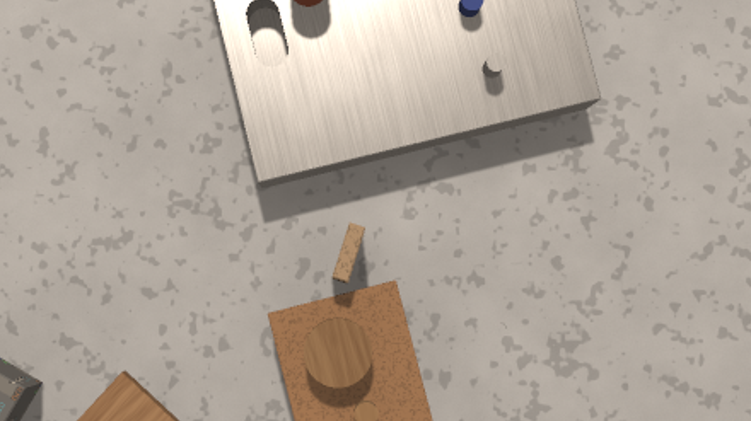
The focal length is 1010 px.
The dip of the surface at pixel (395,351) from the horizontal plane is 0 degrees.
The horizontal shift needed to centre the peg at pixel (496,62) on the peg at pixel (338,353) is 6.5 in.
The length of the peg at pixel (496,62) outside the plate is 0.6 in.
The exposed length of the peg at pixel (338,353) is 0.7 in.
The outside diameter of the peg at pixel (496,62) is 0.4 in.
